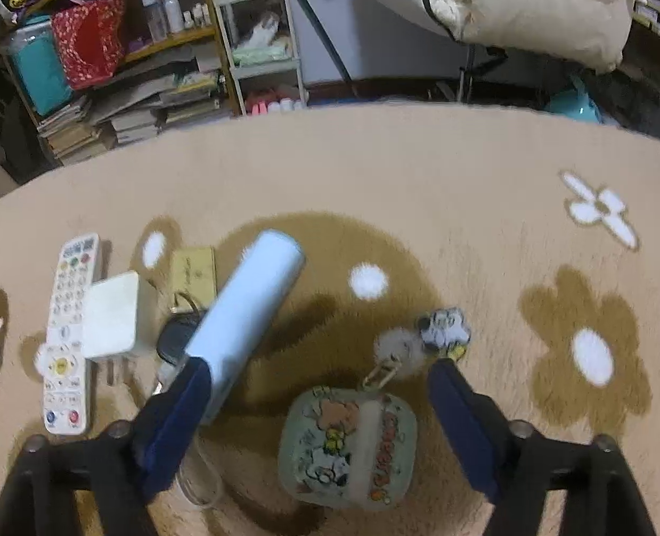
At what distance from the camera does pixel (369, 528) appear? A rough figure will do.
The depth of pixel (369, 528) is 11 centimeters.
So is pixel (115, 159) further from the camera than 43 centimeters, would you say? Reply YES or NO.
NO
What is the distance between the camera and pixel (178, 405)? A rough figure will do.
From the lens, pixel (178, 405) is about 8 centimeters away.
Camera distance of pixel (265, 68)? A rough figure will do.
Pixel (265, 68) sits 77 centimeters from the camera.
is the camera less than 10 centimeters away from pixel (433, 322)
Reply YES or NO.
NO
